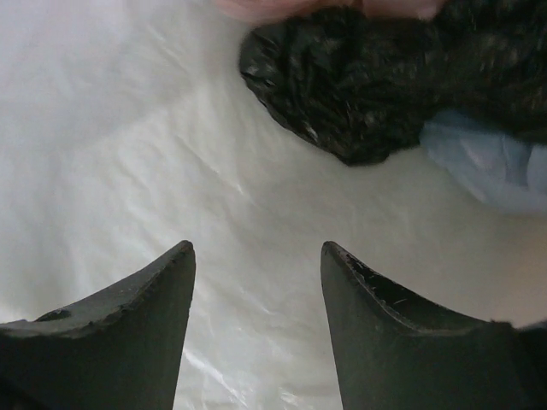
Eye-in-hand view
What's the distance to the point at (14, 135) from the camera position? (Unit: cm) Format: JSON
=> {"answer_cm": 18.1}
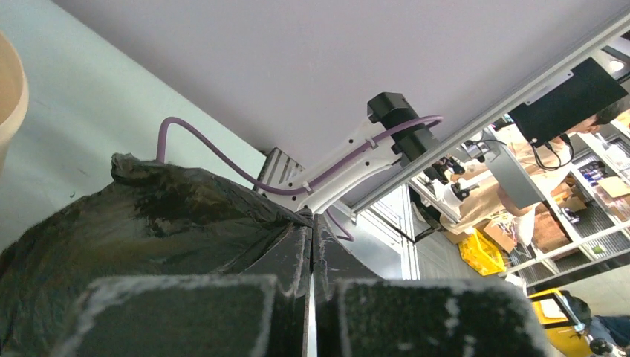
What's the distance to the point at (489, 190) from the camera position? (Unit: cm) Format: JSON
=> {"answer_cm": 140.8}
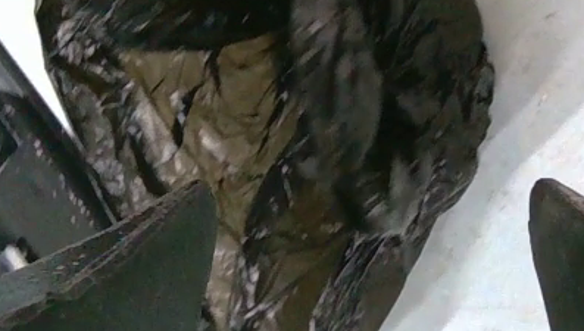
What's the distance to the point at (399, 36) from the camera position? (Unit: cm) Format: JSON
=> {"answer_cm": 18.2}
